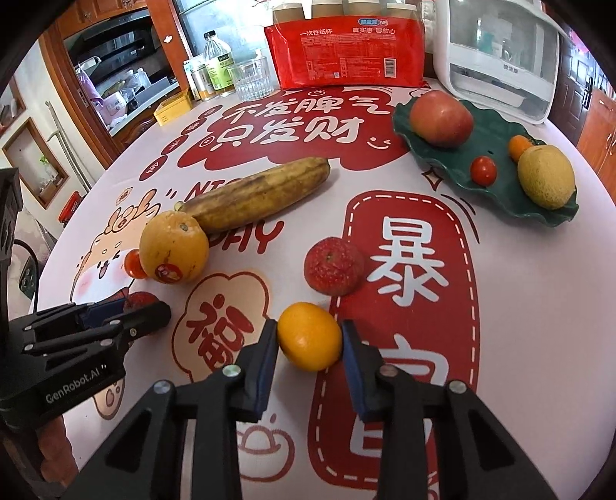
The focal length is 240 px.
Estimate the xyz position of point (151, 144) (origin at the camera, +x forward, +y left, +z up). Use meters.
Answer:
(0.388, 0.351, 0.268)

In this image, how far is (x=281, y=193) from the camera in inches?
6.62

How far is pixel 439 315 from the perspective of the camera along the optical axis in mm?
124

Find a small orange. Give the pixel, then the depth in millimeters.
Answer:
[308,336], 104 millimeters

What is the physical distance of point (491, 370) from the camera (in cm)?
9.8

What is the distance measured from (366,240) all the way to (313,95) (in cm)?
33.6

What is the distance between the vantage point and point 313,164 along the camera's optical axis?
17.4cm

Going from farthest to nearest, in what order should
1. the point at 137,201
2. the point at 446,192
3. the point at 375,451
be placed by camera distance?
the point at 137,201, the point at 446,192, the point at 375,451

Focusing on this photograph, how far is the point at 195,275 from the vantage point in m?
0.150

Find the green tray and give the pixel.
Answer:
[431, 154]

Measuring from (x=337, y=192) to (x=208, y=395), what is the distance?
0.565 ft

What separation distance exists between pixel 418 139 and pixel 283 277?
0.185 m

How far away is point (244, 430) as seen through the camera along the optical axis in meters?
0.107

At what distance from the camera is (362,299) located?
13.9cm

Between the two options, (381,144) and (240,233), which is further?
(381,144)

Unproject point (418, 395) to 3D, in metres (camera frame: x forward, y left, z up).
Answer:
(0.064, -0.036, -0.044)

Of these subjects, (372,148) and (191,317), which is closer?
(191,317)

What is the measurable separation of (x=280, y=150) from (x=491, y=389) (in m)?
0.288

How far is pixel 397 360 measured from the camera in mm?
116
